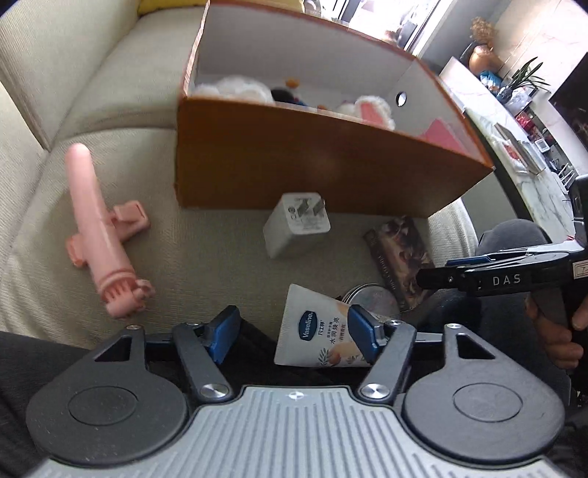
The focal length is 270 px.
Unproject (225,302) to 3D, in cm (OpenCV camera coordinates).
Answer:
(-5.1, 3.8, 18.9)

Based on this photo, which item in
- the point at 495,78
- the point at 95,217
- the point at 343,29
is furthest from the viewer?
the point at 495,78

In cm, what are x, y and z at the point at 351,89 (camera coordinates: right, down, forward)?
(7.2, -21.4, 31.7)

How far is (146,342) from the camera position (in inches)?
3.25

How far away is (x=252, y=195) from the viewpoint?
0.203 metres

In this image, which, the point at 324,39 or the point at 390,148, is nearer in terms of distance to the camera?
the point at 390,148

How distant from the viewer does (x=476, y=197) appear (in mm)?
671

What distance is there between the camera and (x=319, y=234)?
0.186 metres

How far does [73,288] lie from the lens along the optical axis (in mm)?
151

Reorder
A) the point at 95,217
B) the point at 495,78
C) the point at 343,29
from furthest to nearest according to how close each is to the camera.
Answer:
the point at 495,78, the point at 343,29, the point at 95,217

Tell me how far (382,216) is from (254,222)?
5.39 inches

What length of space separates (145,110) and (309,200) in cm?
21.7

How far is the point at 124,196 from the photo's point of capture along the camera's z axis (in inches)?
7.60

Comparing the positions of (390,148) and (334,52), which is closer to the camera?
(390,148)

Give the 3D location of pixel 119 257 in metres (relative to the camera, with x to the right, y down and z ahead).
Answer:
(-0.111, 0.005, 0.143)

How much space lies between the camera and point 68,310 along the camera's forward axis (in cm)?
14.3

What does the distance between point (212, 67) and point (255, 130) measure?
0.209 metres

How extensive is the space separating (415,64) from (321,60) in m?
0.125

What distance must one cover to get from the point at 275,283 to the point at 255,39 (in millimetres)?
262

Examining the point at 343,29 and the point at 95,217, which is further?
the point at 343,29

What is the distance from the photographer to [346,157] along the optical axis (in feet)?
0.575

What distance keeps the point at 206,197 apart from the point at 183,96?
0.307 feet

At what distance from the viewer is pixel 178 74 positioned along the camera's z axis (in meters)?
0.270
